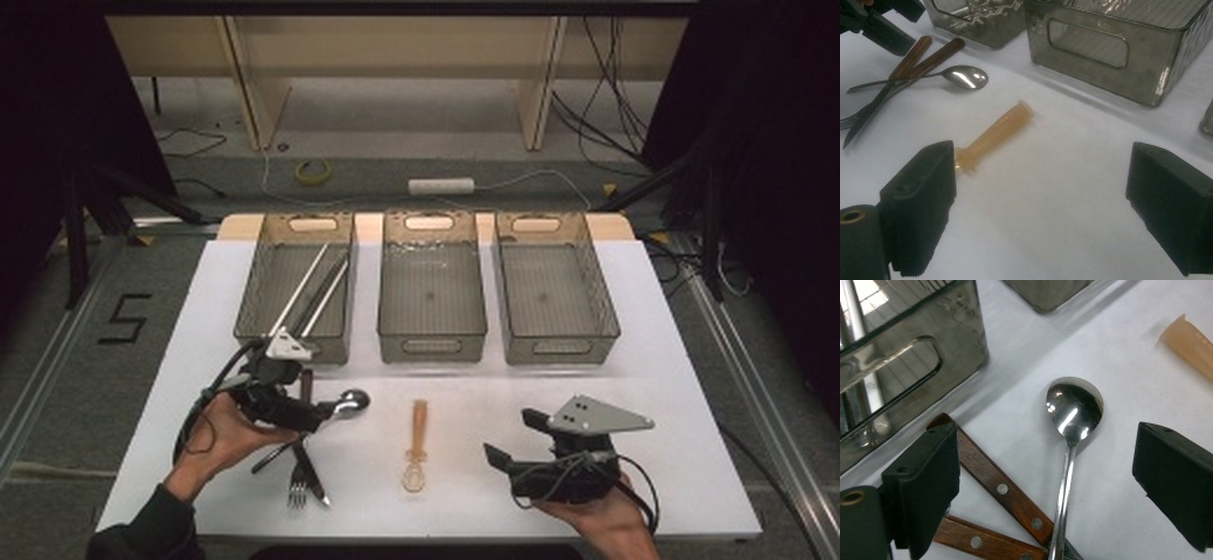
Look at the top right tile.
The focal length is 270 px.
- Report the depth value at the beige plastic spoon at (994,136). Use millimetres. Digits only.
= 239
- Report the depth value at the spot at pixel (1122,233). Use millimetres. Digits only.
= 181
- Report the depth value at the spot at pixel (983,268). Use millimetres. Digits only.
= 176
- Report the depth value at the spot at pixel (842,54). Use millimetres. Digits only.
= 386
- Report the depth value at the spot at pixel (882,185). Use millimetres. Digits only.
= 229
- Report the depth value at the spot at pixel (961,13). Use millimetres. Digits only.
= 339
